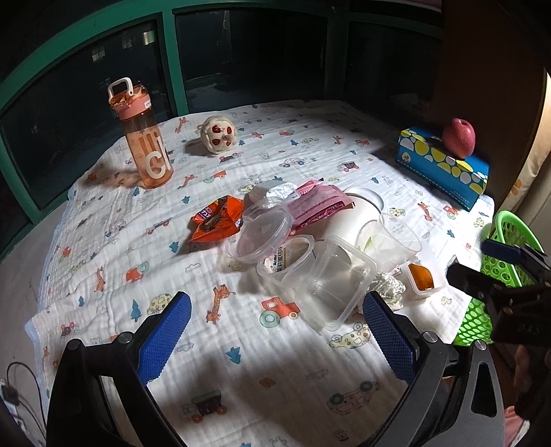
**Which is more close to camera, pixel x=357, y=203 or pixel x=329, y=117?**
pixel x=357, y=203

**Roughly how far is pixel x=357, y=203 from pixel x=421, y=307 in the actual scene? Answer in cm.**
Straight line: 15.8 centimeters.

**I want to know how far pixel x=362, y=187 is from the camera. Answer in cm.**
Looks like 33.3 centimeters.

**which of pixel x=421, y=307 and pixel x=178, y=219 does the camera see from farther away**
My answer is pixel x=178, y=219.

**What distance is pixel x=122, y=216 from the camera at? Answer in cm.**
That's 33.0 centimeters.

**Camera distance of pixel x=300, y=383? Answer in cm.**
Its depth is about 17.0 centimeters.

